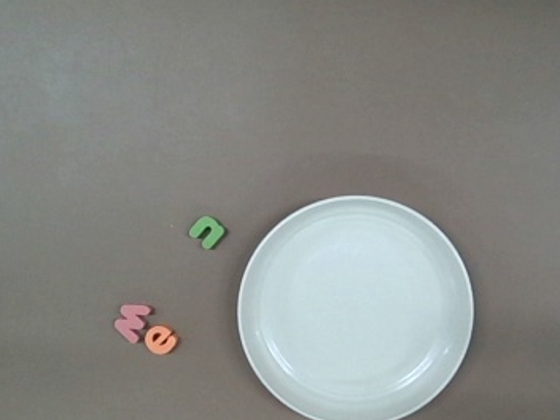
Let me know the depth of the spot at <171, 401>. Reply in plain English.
It's 55.1 centimeters away.
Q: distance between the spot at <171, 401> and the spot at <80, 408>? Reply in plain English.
About 8.4 centimeters, straight-line.
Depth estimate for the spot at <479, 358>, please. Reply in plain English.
Close to 52.4 centimeters.
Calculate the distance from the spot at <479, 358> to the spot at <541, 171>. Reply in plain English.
roughly 17.2 centimeters
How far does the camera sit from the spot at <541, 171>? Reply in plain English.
Looks like 51.4 centimeters.
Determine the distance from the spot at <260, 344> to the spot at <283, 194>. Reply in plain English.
About 13.0 centimeters, straight-line.
